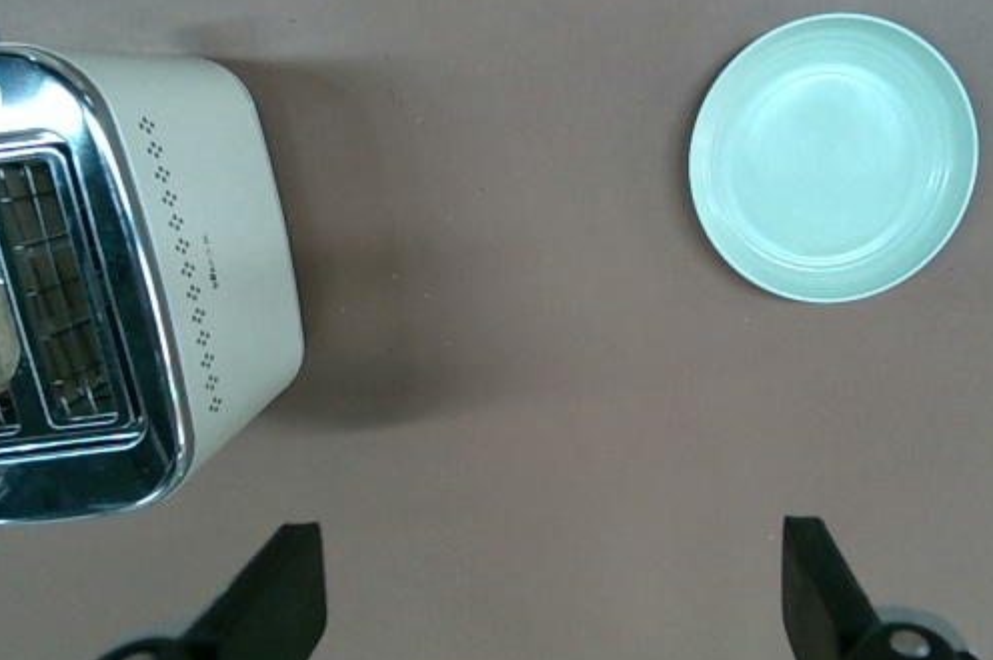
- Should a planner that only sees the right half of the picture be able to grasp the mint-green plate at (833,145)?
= yes
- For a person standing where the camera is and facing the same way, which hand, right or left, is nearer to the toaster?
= left
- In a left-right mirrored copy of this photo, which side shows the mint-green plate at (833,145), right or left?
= left
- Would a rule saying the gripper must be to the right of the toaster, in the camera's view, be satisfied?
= yes
